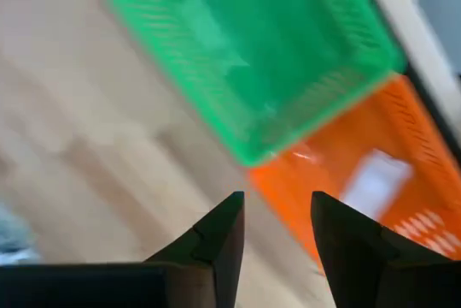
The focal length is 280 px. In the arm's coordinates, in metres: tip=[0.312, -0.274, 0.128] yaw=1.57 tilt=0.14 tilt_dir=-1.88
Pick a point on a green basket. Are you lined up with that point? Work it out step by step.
Green basket: at (259, 63)
Going straight down, the gripper lands at: (286, 147)
Gap right in the image: about -0.024 m
Gap up in the image: about 0.051 m
Image right, in the arm's axes = (cos(yaw), sin(yaw)) = (cos(1.57), sin(1.57)) = (0.001, 1.000)
Image up, in the arm's axes = (-sin(yaw), cos(yaw)) = (-1.000, 0.001)
Move = gap right * image right + gap up * image up = -0.024 * (0.001, 1.000) + 0.051 * (-1.000, 0.001) = (-0.051, -0.024) m
Goal = tip + move = (0.312, -0.274) + (-0.051, -0.024) = (0.261, -0.298) m
Distance to move = sqrt((-0.051)^2 + (-0.024)^2) = 0.056 m
Lined up (within 0.02 m)? 0.056 >= 0.02, so no
